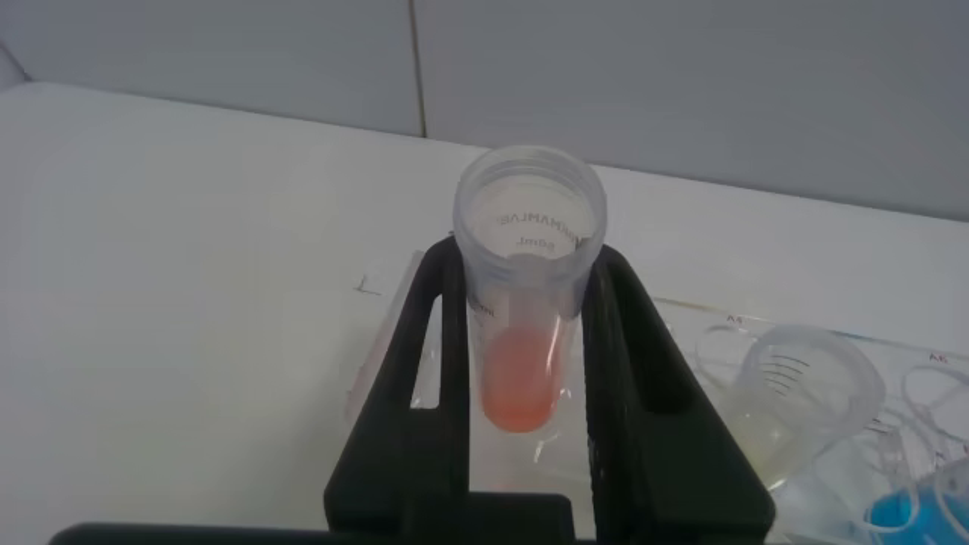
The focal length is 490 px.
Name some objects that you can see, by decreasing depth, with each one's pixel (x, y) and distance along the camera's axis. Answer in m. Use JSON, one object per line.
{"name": "clear plastic cup", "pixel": [798, 391], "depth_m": 0.251}
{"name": "clear plastic cup", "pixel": [530, 221], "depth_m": 0.125}

